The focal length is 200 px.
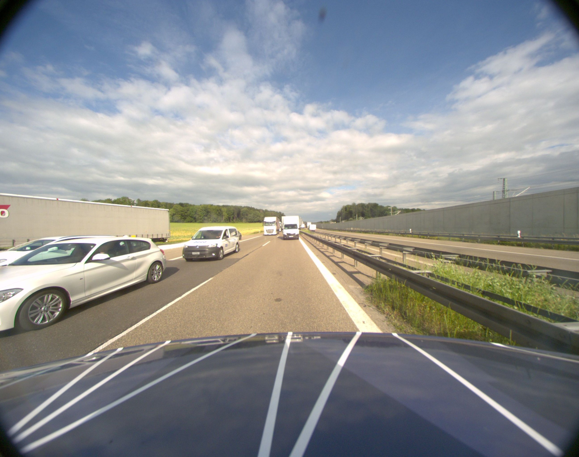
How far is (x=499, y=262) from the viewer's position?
9281 mm

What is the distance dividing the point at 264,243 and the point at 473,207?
94.7ft

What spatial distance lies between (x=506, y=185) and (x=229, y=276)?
202 feet

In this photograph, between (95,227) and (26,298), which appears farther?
(95,227)

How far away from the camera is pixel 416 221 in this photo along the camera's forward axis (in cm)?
4016

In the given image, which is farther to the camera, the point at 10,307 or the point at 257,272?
the point at 257,272

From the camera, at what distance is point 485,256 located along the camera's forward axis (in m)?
11.4

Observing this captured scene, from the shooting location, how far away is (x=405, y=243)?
20471 millimetres

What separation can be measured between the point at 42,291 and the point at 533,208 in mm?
34150

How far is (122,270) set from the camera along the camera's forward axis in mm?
4868

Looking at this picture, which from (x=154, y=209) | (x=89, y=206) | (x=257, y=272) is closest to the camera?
(x=257, y=272)

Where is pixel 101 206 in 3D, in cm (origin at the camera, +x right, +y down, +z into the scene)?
(-1536, -196, 1654)

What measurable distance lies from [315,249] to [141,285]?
10.8 metres

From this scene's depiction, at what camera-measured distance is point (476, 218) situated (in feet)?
90.2

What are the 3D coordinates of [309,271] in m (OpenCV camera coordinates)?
(0.71, 1.53, 7.56)

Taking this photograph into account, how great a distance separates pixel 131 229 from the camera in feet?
61.7

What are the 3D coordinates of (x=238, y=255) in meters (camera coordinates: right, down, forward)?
(-3.36, 1.56, 13.07)

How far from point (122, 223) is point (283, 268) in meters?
17.7

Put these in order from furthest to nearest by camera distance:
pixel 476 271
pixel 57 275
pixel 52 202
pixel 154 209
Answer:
pixel 154 209, pixel 52 202, pixel 476 271, pixel 57 275

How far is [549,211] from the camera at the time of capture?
1964 centimetres

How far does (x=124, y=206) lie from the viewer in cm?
1822

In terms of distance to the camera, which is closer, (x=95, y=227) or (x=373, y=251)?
(x=373, y=251)

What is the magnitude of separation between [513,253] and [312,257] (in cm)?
1286
